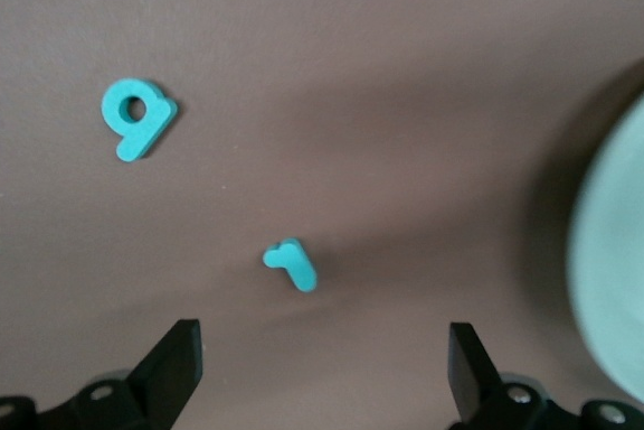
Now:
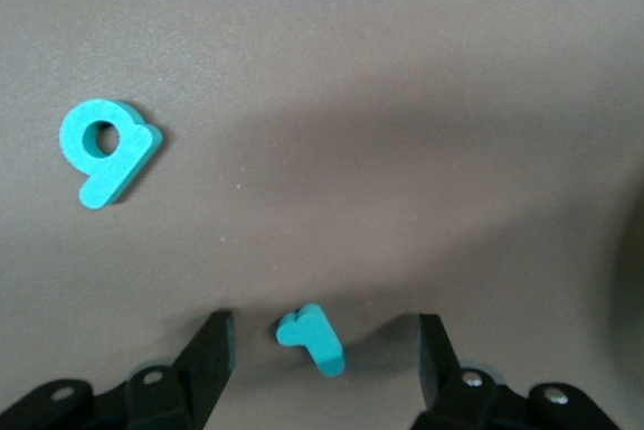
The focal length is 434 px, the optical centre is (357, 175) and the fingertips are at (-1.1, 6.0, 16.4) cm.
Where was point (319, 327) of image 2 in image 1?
[296, 253]
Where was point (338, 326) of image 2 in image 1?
[311, 254]
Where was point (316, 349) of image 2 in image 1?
[294, 272]
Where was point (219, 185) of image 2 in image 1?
[221, 146]
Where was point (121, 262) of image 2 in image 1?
[147, 202]
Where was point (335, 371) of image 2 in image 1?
[309, 287]
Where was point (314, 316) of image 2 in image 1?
[293, 247]
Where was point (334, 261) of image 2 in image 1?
[309, 205]
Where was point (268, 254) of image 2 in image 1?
[258, 199]
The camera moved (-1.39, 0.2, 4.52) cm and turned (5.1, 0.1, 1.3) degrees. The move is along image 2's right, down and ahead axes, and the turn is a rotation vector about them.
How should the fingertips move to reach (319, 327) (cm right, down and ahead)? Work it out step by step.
In image 1: (296, 253)
Lens distortion: small
Corrected for the turn = (296, 253) rotated by (-5.1, -0.1, -1.3) degrees = (296, 295)
Disparity in y = 295 - 327 = -32 px
Pixels from centre = 295 - 175 = 120 px
Depth = (focal length × move down - pixels from centre × move ahead) / disparity = (434 × 0.2 - 120 × 4.52) / (-32) = (86.8 - 542.4) / (-32) = -455.6 / (-32) = 14.2 cm
Right of the camera = (x - centre x) × depth / focal length = (319 - 357) × 14.2 / 434 = -1.2 cm
Down from the camera = (y - centre y) × depth / focal length = (327 - 175) × 14.2 / 434 = 5.0 cm
From the fingertips = (right, down, depth) - fingertips = (-1.2, 5.0, 14.2) - (-1.1, 6.0, 16.4) = (-0.1, -1.0, -2.2) cm
Would the fingertips close on that exact spot? maybe
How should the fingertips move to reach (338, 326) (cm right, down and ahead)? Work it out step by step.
In image 1: (311, 254)
Lens distortion: small
Corrected for the turn = (311, 254) rotated by (-5.1, -0.1, -1.3) degrees = (312, 296)
Disparity in y = 296 - 326 = -30 px
Pixels from centre = 296 - 175 = 121 px
Depth = (focal length × move down - pixels from centre × move ahead) / disparity = (434 × 0.2 - 121 × 4.52) / (-30) = (86.8 - 546.92) / (-30) = -460.12 / (-30) = 15.3 cm
Right of the camera = (x - centre x) × depth / focal length = (338 - 357) × 15.3 / 434 = -0.7 cm
Down from the camera = (y - centre y) × depth / focal length = (326 - 175) × 15.3 / 434 = 5.3 cm
From the fingertips = (right, down, depth) - fingertips = (-0.7, 5.3, 15.3) - (-1.1, 6.0, 16.4) = (0.4, -0.7, -1.1) cm
Would the fingertips close on that exact spot? yes
